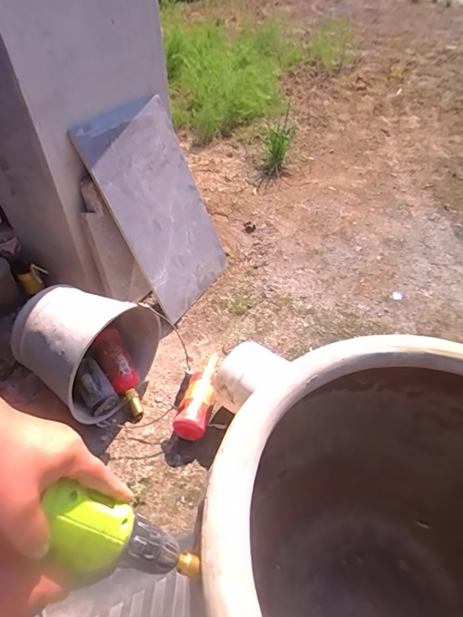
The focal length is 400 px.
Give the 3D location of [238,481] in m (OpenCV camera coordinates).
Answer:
(0.007, 0.191, 0.443)

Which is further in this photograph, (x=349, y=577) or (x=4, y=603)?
(x=349, y=577)

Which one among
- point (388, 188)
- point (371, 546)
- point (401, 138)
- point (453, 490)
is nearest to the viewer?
point (453, 490)

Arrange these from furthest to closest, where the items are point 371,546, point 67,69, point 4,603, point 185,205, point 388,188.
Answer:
point 388,188
point 185,205
point 67,69
point 371,546
point 4,603

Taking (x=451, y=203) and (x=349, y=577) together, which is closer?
(x=349, y=577)

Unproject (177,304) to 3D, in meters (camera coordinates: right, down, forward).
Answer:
(-0.167, -0.012, 1.254)

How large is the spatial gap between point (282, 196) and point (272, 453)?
4.343 ft

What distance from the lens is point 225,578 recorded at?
37.5 centimetres

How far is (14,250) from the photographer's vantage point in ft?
3.901

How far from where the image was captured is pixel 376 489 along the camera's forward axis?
79.1cm

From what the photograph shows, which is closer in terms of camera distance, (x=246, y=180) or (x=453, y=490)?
(x=453, y=490)

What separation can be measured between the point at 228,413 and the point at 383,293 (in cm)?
64.4

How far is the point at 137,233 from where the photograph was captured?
112.0cm

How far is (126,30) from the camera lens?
105.6cm

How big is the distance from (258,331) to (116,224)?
1.666 feet

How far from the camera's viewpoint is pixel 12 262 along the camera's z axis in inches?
46.75

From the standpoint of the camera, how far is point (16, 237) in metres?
1.194

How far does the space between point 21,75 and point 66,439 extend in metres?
0.843

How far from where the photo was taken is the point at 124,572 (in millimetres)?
767

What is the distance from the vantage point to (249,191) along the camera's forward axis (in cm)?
178.2

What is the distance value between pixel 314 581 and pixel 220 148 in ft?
6.179

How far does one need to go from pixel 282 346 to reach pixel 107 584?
0.697m

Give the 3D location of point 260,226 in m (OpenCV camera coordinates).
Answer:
(0.114, -0.326, 1.598)
